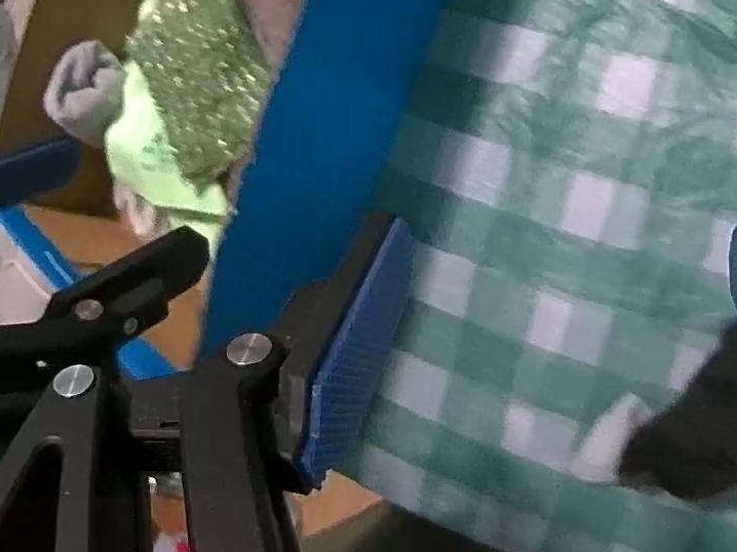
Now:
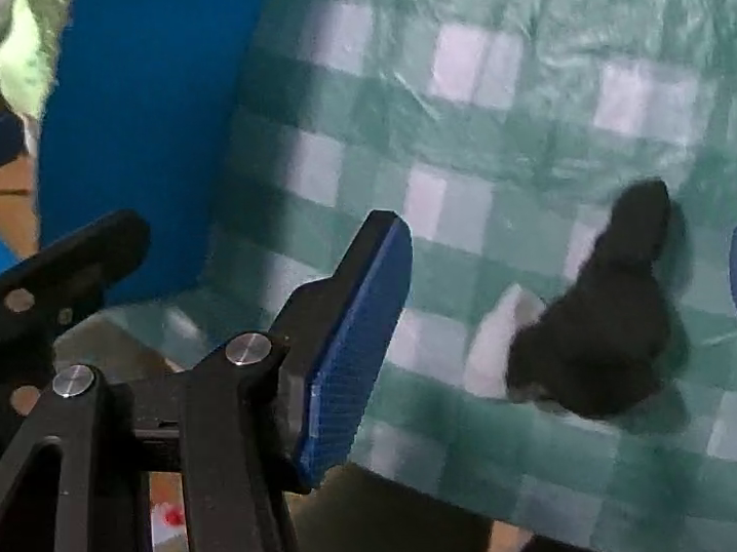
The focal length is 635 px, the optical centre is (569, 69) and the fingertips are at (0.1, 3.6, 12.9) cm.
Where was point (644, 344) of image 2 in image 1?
[732, 443]
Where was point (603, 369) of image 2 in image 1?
[705, 464]
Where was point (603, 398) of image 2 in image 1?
[693, 485]
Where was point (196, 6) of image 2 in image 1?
[348, 134]
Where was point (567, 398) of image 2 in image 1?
[664, 484]
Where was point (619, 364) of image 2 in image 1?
[710, 459]
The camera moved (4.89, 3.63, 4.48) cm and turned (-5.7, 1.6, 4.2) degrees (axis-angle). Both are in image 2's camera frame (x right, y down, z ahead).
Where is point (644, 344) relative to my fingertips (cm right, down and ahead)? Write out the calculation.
Same point in image 1: (732, 443)
Lens distortion: too large to triangulate
Estimated depth ≈ 18.5 cm
Right of the camera ≈ 2.3 cm
Down from the camera ≈ 8.6 cm
From the fingertips = (right, down, depth) − fingertips = (2.3, 8.6, 18.5) − (0.1, 3.6, 12.9) = (2.2, 5.0, 5.6) cm
Between the fingers? no
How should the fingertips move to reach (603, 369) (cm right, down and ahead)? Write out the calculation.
Same point in image 1: (705, 464)
Lens distortion: too large to triangulate
Estimated depth ≈ 18.6 cm
Right of the camera ≈ 1.1 cm
Down from the camera ≈ 9.6 cm
From the fingertips = (right, down, depth) − fingertips = (1.1, 9.6, 18.6) − (0.1, 3.6, 12.9) = (1.0, 6.0, 5.7) cm
Between the fingers? no
